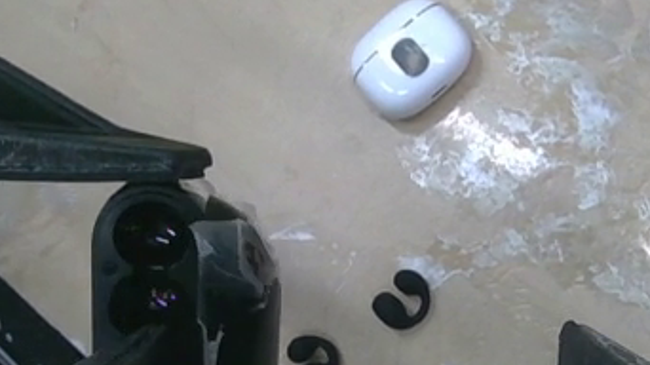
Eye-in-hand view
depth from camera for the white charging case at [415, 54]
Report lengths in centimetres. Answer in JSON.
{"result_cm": 33.2}
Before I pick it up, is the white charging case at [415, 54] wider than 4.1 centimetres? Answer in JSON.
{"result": true}
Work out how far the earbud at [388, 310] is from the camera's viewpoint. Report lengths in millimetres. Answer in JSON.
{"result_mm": 334}
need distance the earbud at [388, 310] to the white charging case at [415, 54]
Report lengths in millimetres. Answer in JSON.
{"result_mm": 114}
